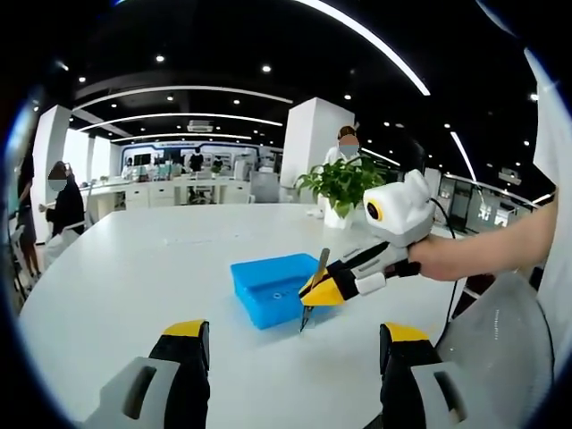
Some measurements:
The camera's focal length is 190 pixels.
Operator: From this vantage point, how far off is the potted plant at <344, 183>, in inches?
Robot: 27.5
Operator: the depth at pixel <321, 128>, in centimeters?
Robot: 303.8
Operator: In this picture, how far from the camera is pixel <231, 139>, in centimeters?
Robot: 463.2
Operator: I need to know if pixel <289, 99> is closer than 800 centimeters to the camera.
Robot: Yes
